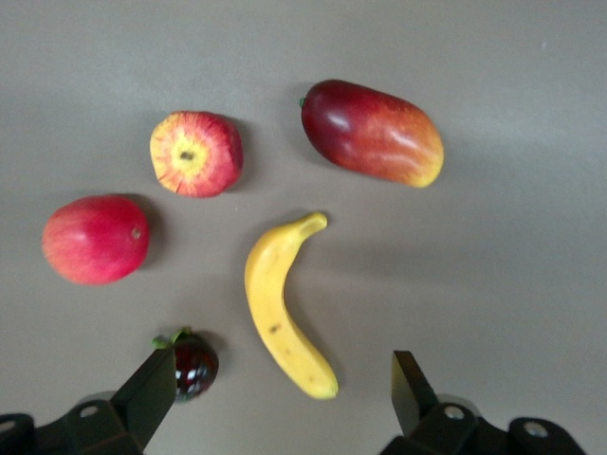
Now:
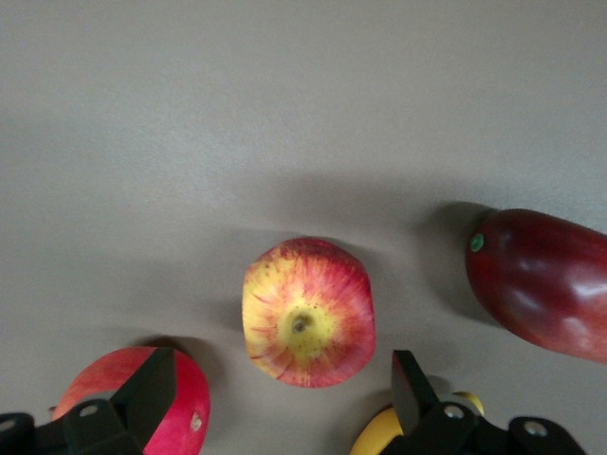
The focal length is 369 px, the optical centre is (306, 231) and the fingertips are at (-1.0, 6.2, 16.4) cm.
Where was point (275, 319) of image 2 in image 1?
[168, 151]
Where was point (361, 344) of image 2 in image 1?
[223, 164]
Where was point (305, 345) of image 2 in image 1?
[191, 168]
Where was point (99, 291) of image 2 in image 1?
[61, 163]
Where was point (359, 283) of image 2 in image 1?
[218, 127]
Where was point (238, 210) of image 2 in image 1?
[154, 98]
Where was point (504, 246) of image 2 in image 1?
[316, 104]
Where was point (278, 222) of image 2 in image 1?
[183, 105]
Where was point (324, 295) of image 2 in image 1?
[197, 134]
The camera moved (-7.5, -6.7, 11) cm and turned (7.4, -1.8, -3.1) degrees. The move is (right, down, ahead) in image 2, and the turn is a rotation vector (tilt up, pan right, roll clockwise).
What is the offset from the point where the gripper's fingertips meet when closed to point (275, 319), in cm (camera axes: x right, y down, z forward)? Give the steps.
Match in image 1: (168, 151)
Lens distortion: small
Corrected for the turn = (168, 151) rotated by (-7.4, 1.8, 3.1) degrees = (187, 194)
Parallax in y = 194 - 319 = -125 px
Pixels from centre = 194 - 231 = -37 px
Depth = (focal length × move down - pixels from centre × move ahead) / parallax = (369 × (-6.7) - (-37) × 11) / (-125) = (-2472.3 - (-407)) / (-125) = -2065.3 / (-125) = 16.5 cm
Right of the camera = (x - centre x) × depth / focal length = (275 - 306) × 16.5 / 369 = -1.4 cm
Down from the camera = (y - centre y) × depth / focal length = (319 - 231) × 16.5 / 369 = 3.9 cm
From the fingertips = (right, down, depth) - fingertips = (-1.4, 3.9, 16.5) - (-1.0, 6.2, 16.4) = (-0.4, -2.3, 0.1) cm
Would closing now pinch that exact spot? no
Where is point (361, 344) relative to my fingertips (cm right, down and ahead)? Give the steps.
Match in image 1: (223, 164)
Lens distortion: small
Corrected for the turn = (223, 164) rotated by (-7.4, 1.8, 3.1) degrees = (239, 209)
Parallax in y = 209 - 344 = -135 px
Pixels from centre = 209 - 231 = -22 px
Depth = (focal length × move down - pixels from centre × move ahead) / parallax = (369 × (-6.7) - (-22) × 11) / (-135) = (-2472.3 - (-242)) / (-135) = -2230.3 / (-135) = 16.5 cm
Right of the camera = (x - centre x) × depth / focal length = (361 - 306) × 16.5 / 369 = 2.5 cm
Down from the camera = (y - centre y) × depth / focal length = (344 - 231) × 16.5 / 369 = 5.1 cm
From the fingertips = (right, down, depth) - fingertips = (2.5, 5.1, 16.5) - (-1.0, 6.2, 16.4) = (3.5, -1.1, 0.1) cm
Would closing now pinch that exact spot? maybe
